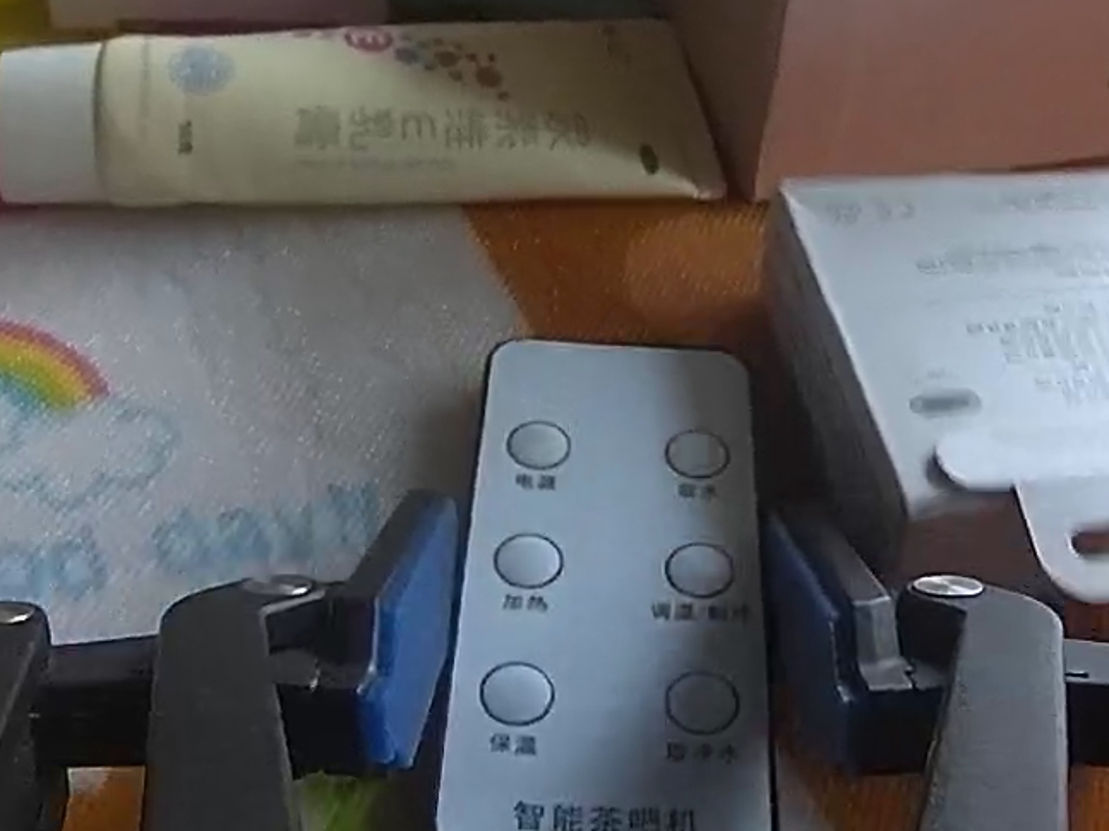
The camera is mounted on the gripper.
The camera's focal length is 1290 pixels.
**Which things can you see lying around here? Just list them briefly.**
Tube, remote, white box, pinkish box, patterned cloth, gripper jaws

**Along whichever side is longest, how long is the cream tube at pixel (343, 132) in meters? Roughly is fine.**
0.13

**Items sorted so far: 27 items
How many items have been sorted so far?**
27 items

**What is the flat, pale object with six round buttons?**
A remote control

**Okay, the grey remote at pixel (609, 552) versus the white carton at pixel (1046, 364): which one's closer to the camera?**
grey remote

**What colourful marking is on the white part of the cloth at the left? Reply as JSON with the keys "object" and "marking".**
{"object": "cloth", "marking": "rainbow"}

